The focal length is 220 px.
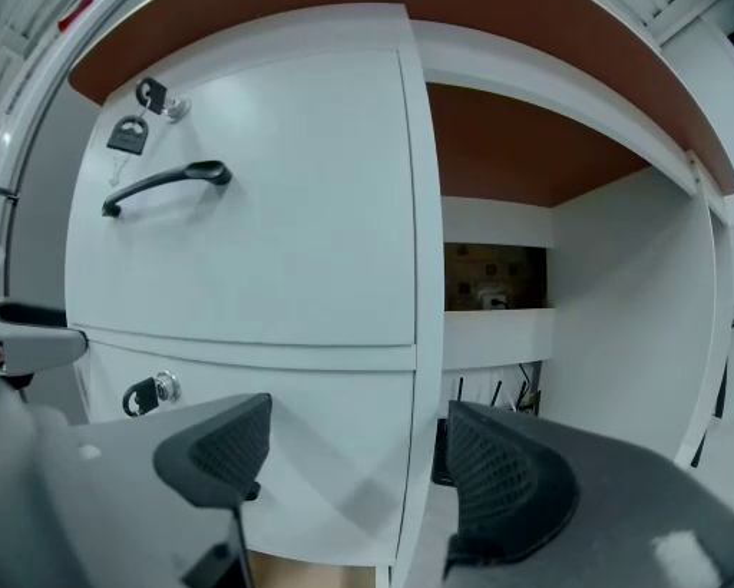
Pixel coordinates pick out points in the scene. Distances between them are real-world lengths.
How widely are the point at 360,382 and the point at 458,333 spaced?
47.0cm

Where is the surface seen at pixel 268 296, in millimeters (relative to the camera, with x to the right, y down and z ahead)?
(-46, 1, 96)

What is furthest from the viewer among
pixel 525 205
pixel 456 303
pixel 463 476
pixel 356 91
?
pixel 456 303

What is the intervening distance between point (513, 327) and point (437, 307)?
1.794 ft

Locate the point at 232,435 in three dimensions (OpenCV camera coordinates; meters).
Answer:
(-0.045, 0.049, 0.059)

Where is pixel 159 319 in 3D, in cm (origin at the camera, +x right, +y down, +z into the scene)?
(-12.1, 1.5, 9.6)

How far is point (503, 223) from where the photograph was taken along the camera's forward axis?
0.50 m

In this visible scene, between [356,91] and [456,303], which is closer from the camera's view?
[356,91]

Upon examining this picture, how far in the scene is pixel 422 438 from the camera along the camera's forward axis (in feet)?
0.33

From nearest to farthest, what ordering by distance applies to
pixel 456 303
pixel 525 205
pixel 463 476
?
pixel 463 476 → pixel 525 205 → pixel 456 303

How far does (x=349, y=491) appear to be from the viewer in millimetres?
101

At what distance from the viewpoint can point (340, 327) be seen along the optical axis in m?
0.10

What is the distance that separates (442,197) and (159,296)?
561 mm

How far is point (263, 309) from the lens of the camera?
0.10m

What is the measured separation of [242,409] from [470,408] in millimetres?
87

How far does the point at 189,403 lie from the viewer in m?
0.10

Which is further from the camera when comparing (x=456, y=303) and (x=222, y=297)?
(x=456, y=303)

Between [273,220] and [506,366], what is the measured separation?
2.298 ft

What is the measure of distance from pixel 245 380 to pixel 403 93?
0.17 metres

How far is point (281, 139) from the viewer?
9.3cm

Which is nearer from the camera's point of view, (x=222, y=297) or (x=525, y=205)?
(x=222, y=297)

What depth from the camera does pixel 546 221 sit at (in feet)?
1.64

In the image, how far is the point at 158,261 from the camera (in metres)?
0.10
